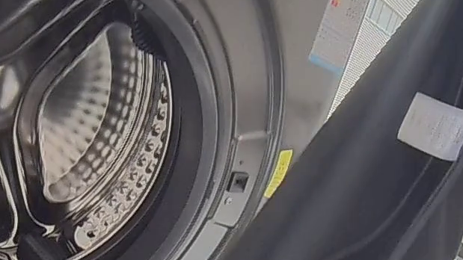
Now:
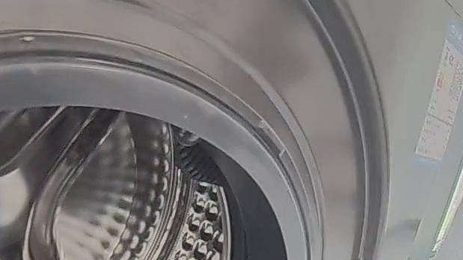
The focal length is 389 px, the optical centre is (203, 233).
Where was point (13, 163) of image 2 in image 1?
[13, 55]
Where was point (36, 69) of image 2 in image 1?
out of view
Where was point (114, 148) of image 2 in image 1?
[94, 59]
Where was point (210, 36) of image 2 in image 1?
out of view
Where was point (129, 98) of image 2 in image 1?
out of view
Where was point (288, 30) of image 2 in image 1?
out of view
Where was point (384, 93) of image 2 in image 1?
out of view
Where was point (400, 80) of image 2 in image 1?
out of view
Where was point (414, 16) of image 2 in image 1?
out of view
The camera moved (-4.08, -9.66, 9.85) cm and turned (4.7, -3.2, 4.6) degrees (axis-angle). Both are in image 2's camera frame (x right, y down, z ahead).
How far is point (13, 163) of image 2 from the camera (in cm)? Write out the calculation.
Match in image 1: (13, 55)
Lens distortion: too large to triangulate
Estimated depth ≈ 37.2 cm
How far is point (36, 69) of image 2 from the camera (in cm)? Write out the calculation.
Match in image 1: out of view, so can't triangulate
Estimated depth ≈ 10.7 cm
